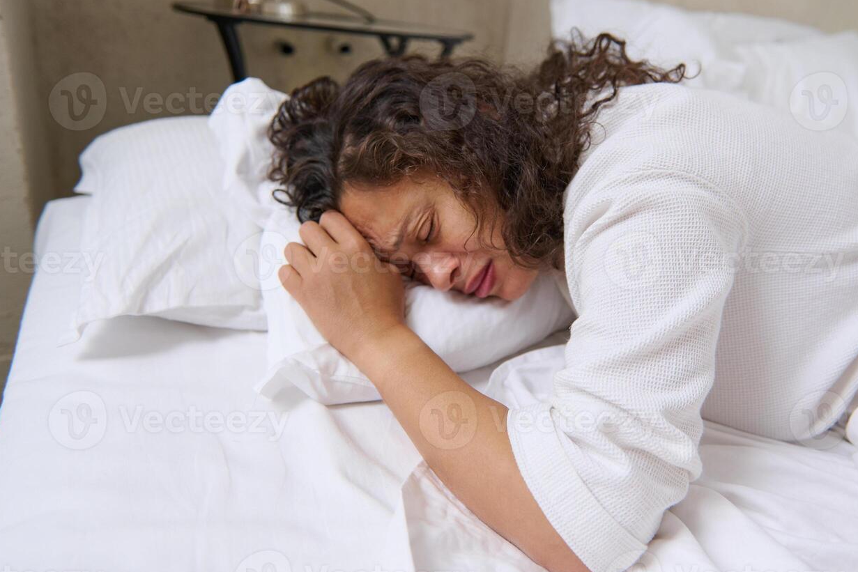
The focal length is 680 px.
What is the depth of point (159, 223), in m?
0.967
